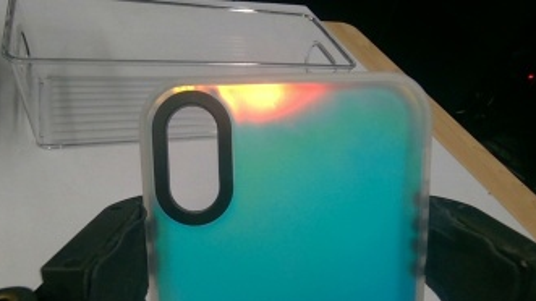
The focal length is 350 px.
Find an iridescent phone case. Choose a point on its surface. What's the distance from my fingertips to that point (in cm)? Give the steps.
Where the fingertips would meet: at (281, 214), depth: about 11.2 cm
Iridescent phone case: at (285, 282), depth: about 8.1 cm
Ahead = object depth - fingertip depth = 8.1 - 11.2 = -3.1 cm
Right of the fingertips: about -0.1 cm
Down from the fingertips: about 1.4 cm
Distance = sqrt(ahead^2 + right^2 + down^2) = sqrt((-3.1)^2 + (-0.1)^2 + 1.4^2) = 3.4 cm
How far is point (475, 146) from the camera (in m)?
0.437
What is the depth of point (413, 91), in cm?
7.8
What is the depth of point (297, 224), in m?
0.080
